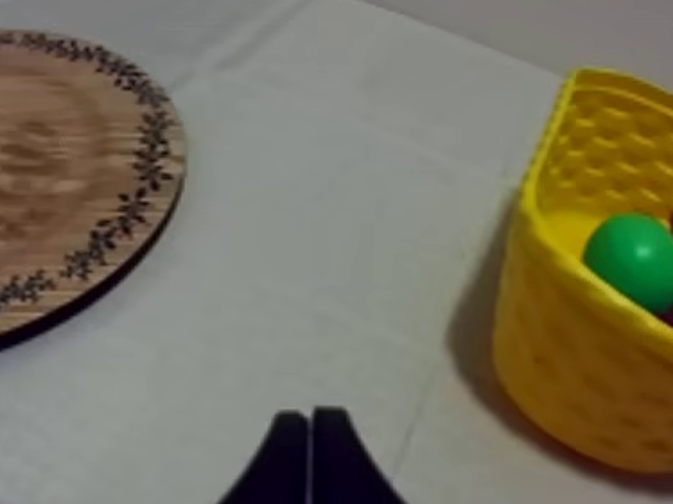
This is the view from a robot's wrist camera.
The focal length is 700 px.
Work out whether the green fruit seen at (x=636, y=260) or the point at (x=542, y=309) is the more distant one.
The green fruit seen at (x=636, y=260).
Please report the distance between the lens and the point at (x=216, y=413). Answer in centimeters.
29.6 centimeters.
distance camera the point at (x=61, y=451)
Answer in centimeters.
26.5 centimeters.
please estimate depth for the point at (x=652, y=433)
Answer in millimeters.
276 millimeters.
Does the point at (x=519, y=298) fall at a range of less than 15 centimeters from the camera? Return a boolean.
False
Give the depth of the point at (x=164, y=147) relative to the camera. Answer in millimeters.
399 millimeters.
